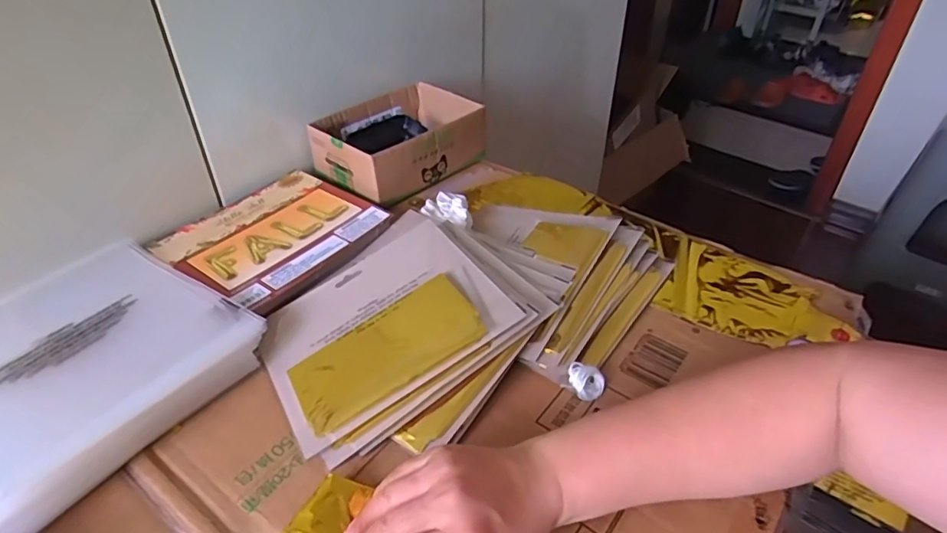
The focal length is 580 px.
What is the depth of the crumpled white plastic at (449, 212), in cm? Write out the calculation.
Endpoints: (419, 209), (472, 223)
True span ≈ 5.9 cm
Span in pixels = √((472 - 419)² + (223 - 209)²) = 55 px
Depth = focal length × true span / span in pixels = 580 × 5.9 / 55 = 62.2 cm
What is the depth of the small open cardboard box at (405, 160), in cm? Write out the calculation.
Endpoints: (316, 171), (484, 108)
True span ≈ 22.1 cm
Span in pixels = √((484 - 316)² + (171 - 108)²) = 179 px
Depth = focal length × true span / span in pixels = 580 × 22.1 / 179 = 71.6 cm
